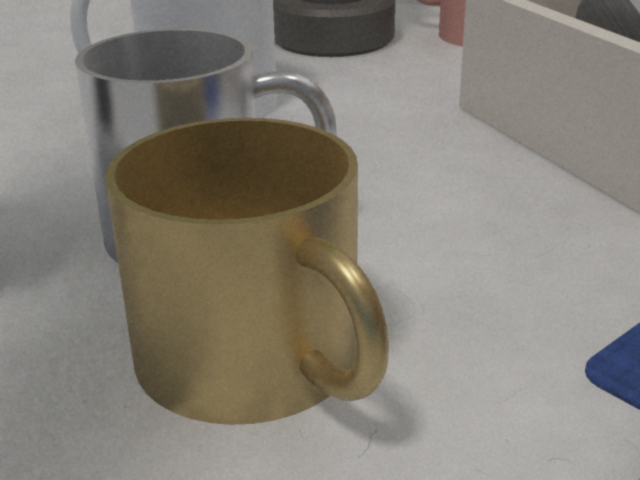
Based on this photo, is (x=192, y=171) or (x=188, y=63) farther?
(x=188, y=63)

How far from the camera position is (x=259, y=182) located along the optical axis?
34.9 centimetres

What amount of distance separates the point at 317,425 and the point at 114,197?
0.103m

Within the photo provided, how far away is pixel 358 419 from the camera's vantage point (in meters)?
0.305

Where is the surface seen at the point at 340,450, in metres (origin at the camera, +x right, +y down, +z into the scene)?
(0.007, 0.070, 0.292)

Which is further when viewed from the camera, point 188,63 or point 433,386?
point 188,63

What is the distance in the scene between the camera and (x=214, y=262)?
27.2 centimetres

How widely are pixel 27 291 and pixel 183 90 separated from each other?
0.371 feet

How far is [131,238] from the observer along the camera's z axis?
0.282 metres

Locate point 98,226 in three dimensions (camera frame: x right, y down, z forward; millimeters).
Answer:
(-108, -7, 430)

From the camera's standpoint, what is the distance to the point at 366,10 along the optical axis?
2.104ft

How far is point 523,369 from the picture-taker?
1.075ft

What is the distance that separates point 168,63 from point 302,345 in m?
0.182

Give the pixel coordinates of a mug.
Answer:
[245, 280]

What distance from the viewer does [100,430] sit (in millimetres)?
303

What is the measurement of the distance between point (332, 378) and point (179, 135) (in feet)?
0.366

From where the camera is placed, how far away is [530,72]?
1.587ft
